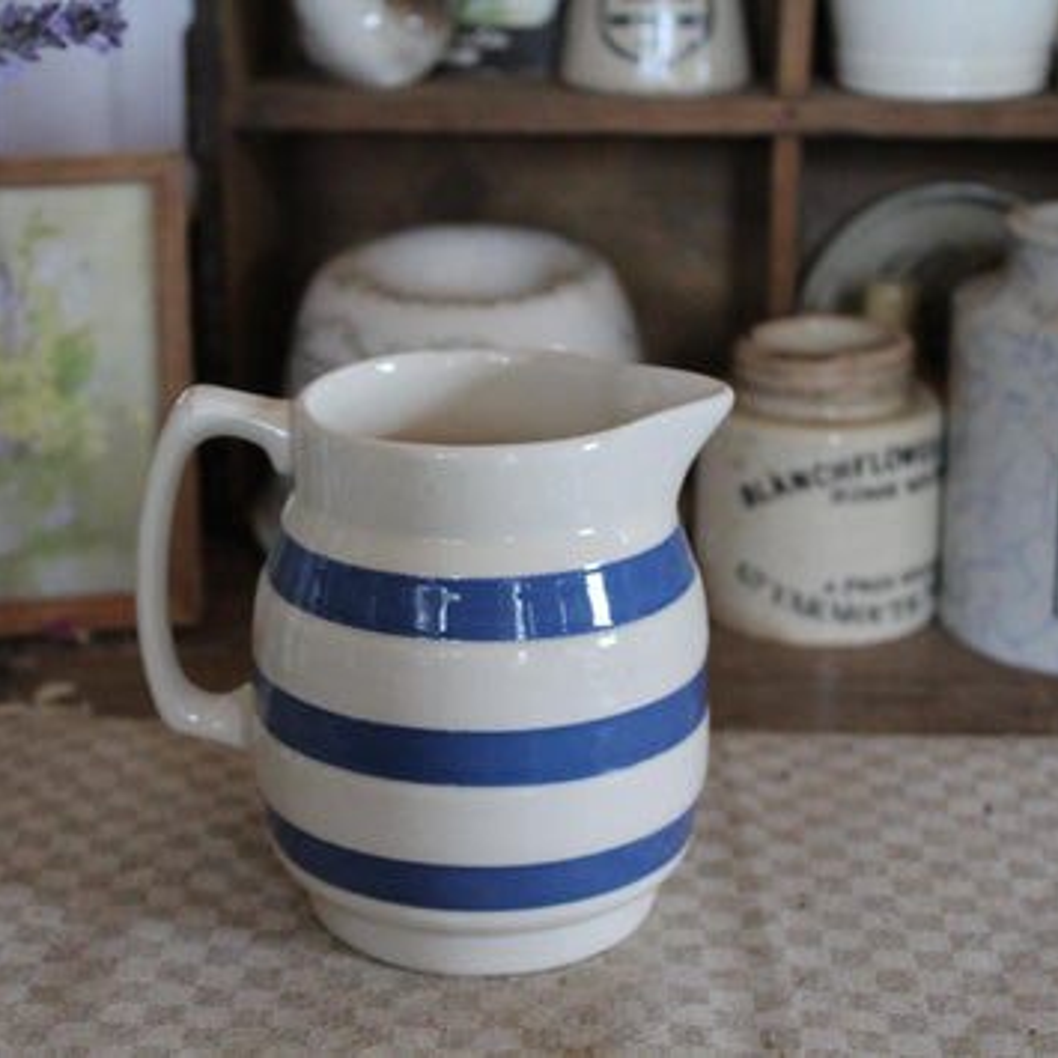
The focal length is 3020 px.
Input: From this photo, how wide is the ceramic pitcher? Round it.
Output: Roughly 15 centimeters.
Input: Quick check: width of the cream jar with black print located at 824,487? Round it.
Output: Roughly 9 centimeters.
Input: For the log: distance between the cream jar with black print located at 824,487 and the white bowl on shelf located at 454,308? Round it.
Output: Roughly 15 centimeters.
